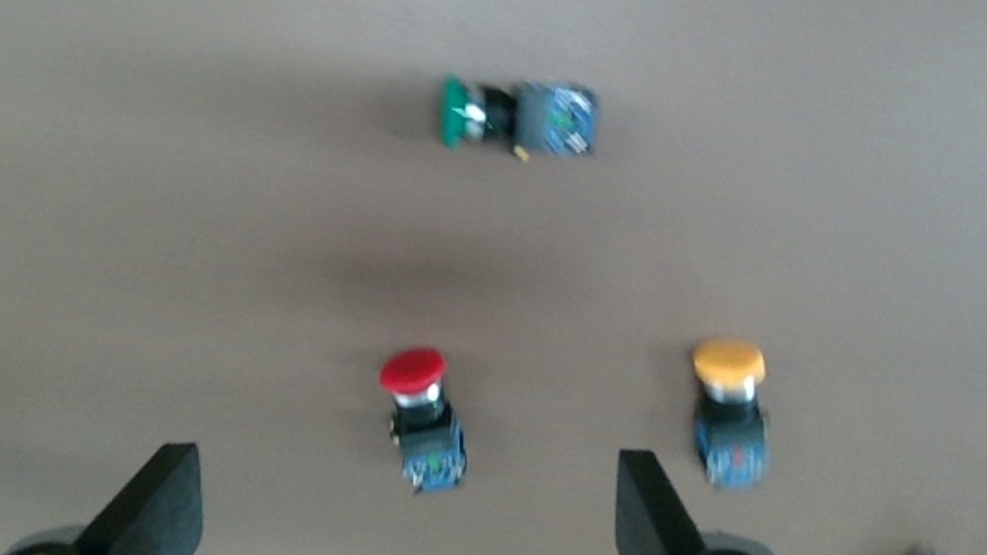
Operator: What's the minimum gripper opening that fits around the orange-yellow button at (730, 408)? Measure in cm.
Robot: Around 3.9 cm, I'd say.
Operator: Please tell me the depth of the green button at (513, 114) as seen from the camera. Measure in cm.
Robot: The green button at (513, 114) sits about 37.0 cm away.
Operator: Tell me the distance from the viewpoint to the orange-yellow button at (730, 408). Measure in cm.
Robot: The depth is 41.6 cm.
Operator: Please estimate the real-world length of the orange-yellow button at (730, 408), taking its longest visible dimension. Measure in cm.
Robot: It's about 8.7 cm long.
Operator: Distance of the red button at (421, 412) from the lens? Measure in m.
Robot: That's 0.406 m.
